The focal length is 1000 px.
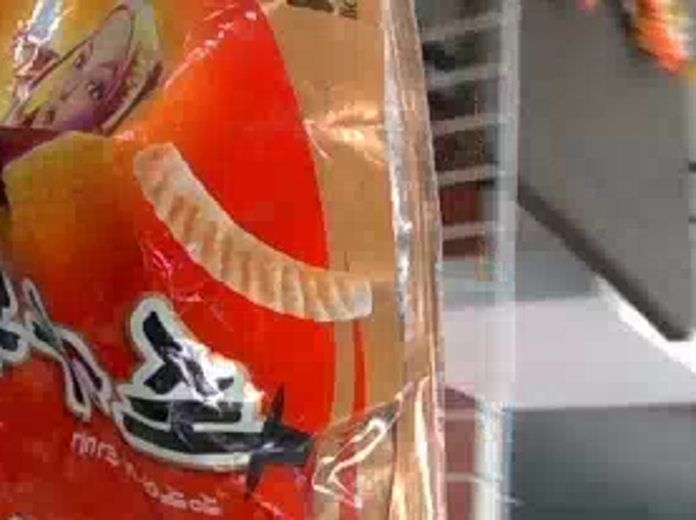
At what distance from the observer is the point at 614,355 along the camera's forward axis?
195.8 cm

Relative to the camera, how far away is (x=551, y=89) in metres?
1.23

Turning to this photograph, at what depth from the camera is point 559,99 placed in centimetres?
124.7

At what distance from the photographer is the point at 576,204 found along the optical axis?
1.28 m

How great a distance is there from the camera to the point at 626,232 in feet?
4.65

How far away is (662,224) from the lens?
1.54 meters

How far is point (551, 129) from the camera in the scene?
4.009 ft

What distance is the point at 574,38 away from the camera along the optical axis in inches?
50.91
